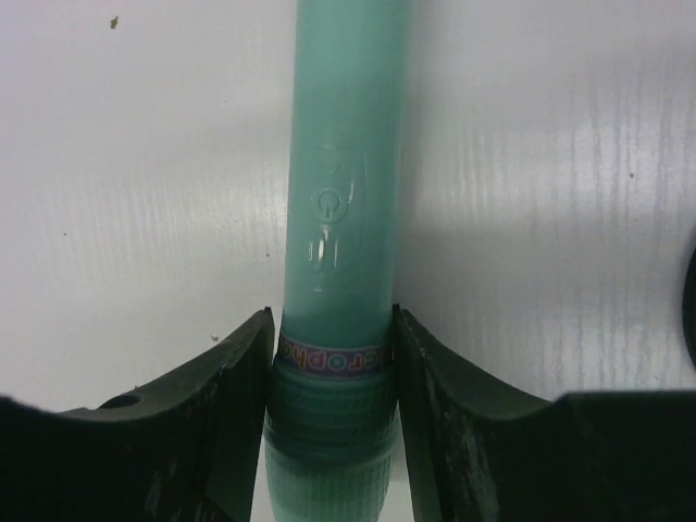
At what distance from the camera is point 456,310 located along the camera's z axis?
0.485 feet

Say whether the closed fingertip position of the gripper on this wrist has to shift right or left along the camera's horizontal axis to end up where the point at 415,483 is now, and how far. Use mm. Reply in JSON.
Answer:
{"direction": "right", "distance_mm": 22}

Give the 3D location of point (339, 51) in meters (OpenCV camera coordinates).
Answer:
(-0.003, -0.057, 0.113)

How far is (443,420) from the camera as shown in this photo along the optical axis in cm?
7.0

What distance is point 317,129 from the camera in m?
0.12

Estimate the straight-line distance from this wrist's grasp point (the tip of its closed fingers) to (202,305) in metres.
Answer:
0.06

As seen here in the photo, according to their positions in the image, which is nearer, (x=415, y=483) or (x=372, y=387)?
(x=415, y=483)

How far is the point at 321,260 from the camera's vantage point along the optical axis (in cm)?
11.9

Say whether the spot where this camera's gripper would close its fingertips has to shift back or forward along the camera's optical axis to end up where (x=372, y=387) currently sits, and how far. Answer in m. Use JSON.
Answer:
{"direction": "back", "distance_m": 0.027}

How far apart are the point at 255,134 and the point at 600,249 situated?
123 mm

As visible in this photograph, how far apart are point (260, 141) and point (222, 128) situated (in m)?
0.02

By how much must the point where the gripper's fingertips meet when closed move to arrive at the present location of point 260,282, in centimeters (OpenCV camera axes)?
(-2.9, -1.2, 1.5)

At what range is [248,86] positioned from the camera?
151 millimetres

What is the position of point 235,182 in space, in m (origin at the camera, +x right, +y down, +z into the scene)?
(-0.043, -0.030, 0.159)

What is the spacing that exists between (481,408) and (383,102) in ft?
0.28

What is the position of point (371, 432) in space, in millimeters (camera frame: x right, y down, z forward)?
(6, 48, 121)

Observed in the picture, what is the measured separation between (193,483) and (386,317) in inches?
2.75

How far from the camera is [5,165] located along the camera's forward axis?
0.606ft

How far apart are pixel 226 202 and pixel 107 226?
0.06 metres

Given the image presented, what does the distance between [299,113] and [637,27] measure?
99 millimetres

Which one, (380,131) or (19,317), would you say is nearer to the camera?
(380,131)

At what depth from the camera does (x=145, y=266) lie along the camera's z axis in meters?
0.18

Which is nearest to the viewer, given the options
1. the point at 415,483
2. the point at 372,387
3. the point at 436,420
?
the point at 436,420

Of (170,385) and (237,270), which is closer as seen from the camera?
(170,385)

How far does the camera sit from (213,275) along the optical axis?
16.9 centimetres

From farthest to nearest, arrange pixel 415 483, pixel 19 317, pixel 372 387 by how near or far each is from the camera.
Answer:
pixel 19 317, pixel 372 387, pixel 415 483

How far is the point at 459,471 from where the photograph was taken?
0.06 m
